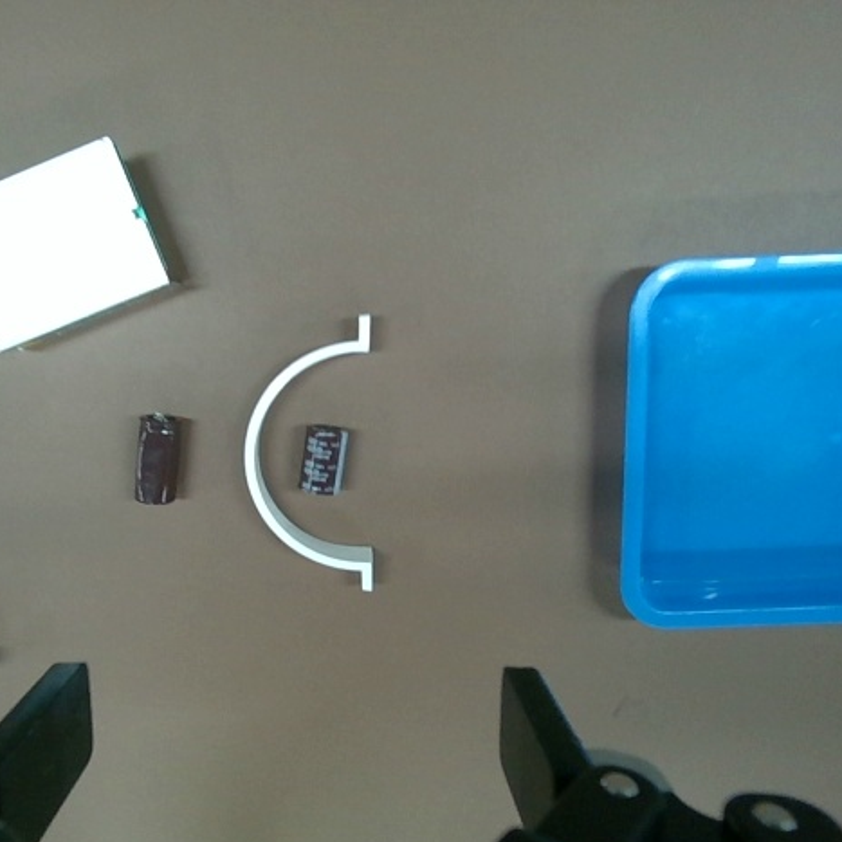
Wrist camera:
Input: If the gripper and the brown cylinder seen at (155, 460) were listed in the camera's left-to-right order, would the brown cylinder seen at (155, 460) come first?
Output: Yes
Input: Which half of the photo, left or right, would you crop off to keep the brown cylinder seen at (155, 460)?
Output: Right
